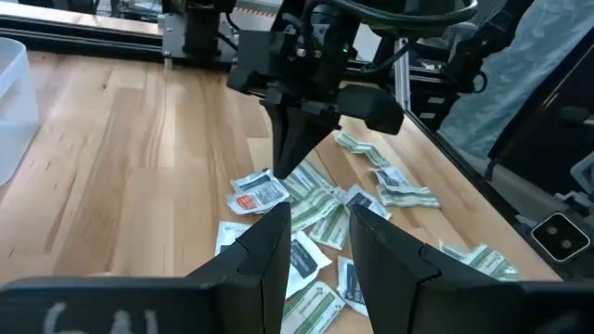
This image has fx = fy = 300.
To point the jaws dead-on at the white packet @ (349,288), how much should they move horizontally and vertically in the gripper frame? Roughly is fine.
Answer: Right: 0.03 m and down: 0.13 m
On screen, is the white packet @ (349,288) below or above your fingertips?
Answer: Below
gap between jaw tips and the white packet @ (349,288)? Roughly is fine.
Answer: 0.18 m
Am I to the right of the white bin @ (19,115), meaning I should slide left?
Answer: Yes
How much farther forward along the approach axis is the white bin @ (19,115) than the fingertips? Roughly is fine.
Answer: 0.18 m
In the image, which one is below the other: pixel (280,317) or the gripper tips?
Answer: Pixel (280,317)
